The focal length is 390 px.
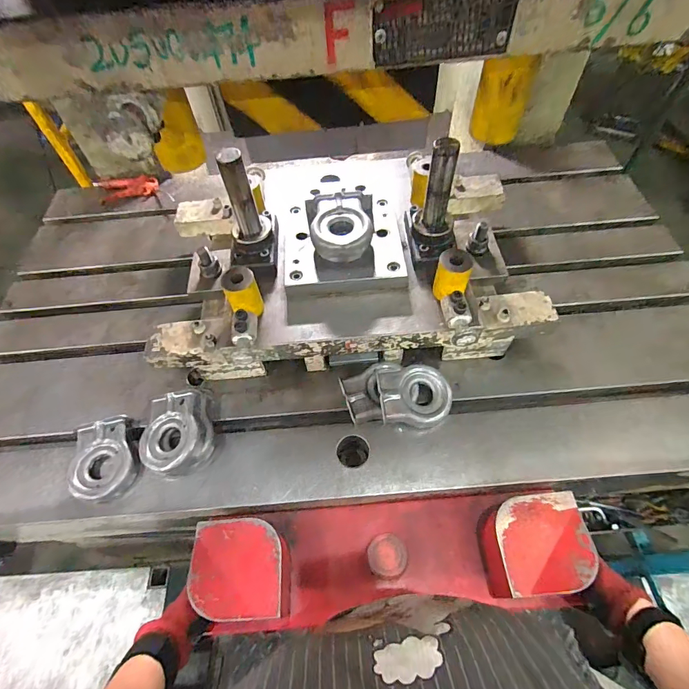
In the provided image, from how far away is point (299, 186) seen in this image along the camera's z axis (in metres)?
0.983

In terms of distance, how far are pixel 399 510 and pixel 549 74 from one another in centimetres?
100.2

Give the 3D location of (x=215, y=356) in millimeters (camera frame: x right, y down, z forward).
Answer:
(-207, 20, 624)

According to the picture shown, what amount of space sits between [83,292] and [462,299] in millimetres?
750

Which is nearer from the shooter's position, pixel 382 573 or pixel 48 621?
pixel 382 573

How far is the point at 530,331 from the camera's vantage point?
2.044ft

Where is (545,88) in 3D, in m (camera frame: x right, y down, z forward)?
(0.471, -0.599, 0.941)

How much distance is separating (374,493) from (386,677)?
34.5 centimetres

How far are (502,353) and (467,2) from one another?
510mm

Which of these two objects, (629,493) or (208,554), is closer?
(208,554)

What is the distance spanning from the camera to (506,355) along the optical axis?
68.7 cm

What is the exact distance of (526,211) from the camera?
0.964 meters

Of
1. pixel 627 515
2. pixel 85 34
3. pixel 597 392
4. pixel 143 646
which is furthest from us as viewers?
pixel 627 515

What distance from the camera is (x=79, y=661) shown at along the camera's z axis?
768 millimetres

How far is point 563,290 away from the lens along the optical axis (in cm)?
75.5

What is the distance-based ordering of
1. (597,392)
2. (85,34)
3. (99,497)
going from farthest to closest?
1. (597,392)
2. (99,497)
3. (85,34)

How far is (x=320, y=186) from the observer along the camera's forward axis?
0.978m

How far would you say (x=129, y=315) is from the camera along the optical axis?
0.778 m

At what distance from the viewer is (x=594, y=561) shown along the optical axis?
48.5 cm

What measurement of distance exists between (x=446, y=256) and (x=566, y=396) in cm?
31.0

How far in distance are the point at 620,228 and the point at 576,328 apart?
0.280 m

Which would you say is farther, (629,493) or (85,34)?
(629,493)

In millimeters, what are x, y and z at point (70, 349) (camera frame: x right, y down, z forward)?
(-520, 11, 739)
